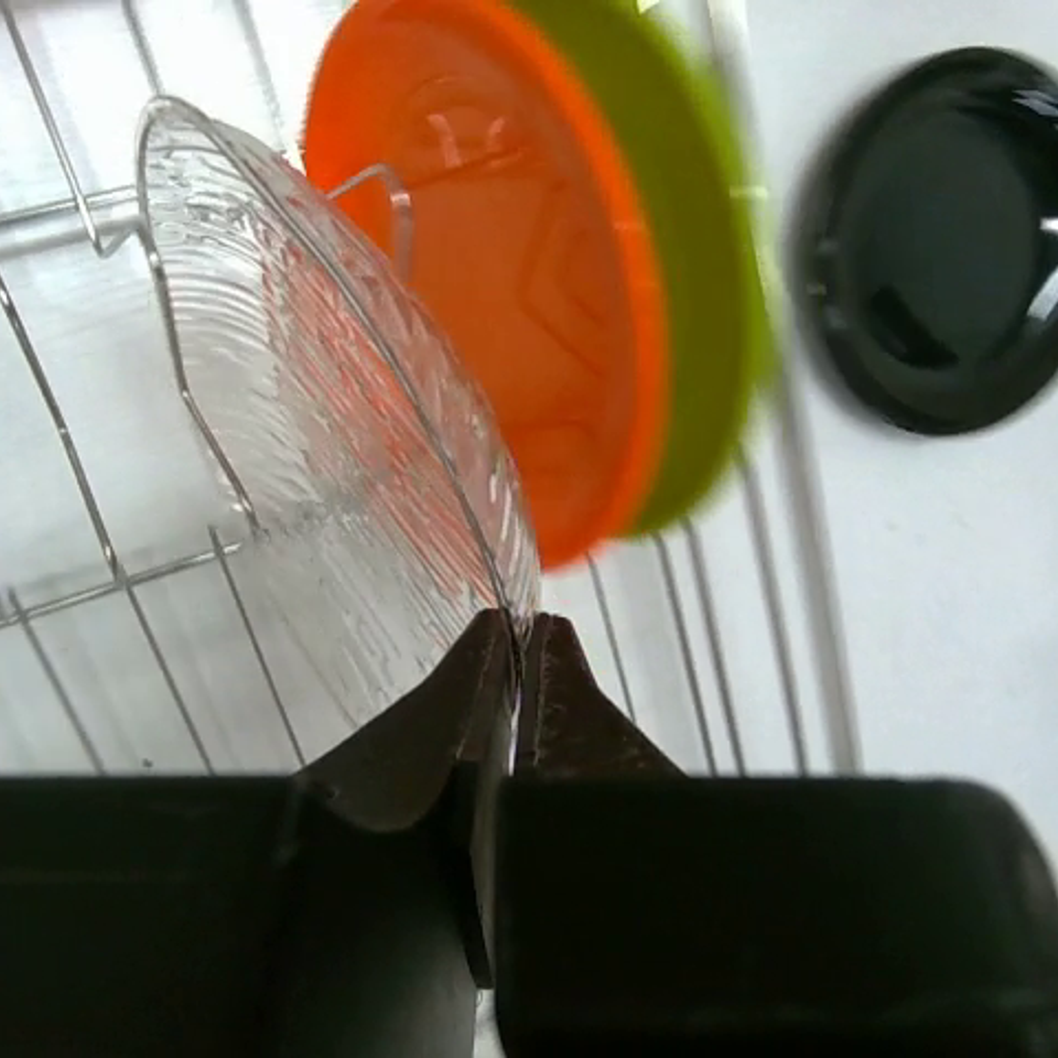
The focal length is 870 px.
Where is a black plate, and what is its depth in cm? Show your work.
Pixel: (951, 236)
Endpoints: (868, 405), (1044, 74)
Size in pixels = √((1044 − 868)² + (405 − 74)²) = 375 px
Real size ≈ 14.6 cm
Distance = focal length × real size ÷ size in pixels = 870 × 14.6 ÷ 375 = 33.9 cm
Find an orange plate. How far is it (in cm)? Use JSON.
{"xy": [450, 93], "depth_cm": 20.1}
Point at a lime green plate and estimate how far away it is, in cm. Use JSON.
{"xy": [666, 109], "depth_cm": 18.0}
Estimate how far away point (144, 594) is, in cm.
29.7
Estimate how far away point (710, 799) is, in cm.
3.3
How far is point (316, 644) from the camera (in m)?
0.320
